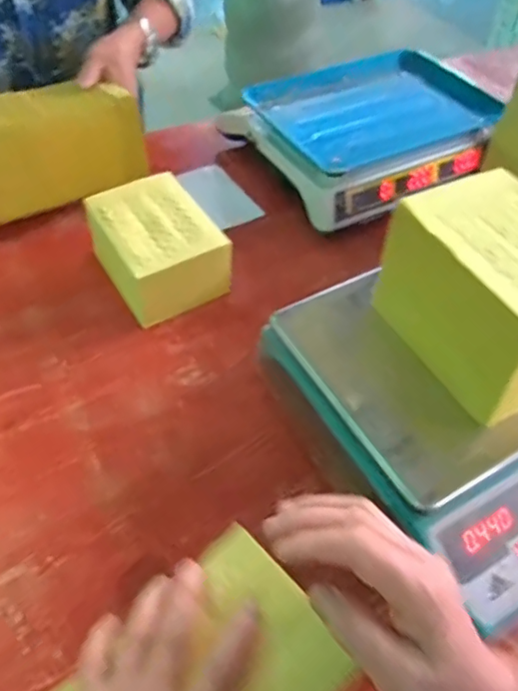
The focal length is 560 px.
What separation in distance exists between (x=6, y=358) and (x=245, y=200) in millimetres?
400

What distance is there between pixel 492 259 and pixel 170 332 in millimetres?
366

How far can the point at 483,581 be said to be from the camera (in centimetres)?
43.5

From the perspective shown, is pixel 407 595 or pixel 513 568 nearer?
pixel 407 595

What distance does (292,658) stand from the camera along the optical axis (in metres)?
0.361

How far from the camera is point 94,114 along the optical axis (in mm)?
700

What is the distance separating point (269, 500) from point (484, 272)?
27.8cm

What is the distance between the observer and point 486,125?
2.539ft

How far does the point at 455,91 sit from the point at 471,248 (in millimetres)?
485

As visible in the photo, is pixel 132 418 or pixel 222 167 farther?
pixel 222 167

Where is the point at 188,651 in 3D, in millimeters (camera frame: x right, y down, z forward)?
(-43, 186, 342)

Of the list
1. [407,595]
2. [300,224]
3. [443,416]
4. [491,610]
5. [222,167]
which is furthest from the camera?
[222,167]

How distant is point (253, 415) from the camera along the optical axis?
575 millimetres

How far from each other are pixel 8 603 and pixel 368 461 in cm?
32.4

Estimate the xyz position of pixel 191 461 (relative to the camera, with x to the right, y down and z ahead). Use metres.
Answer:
(-0.067, 0.115, 0.554)

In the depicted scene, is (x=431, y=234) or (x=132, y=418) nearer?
(x=431, y=234)

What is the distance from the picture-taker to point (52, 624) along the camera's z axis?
461 mm

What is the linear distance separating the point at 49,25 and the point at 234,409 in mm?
670

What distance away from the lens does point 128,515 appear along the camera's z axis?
52.1 centimetres

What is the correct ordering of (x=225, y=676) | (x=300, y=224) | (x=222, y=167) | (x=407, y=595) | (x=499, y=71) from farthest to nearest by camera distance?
(x=499, y=71), (x=222, y=167), (x=300, y=224), (x=225, y=676), (x=407, y=595)

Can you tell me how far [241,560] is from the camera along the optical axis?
391 millimetres

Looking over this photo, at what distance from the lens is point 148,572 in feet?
1.594

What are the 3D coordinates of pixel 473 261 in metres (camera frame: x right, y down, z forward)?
(0.163, -0.064, 0.425)
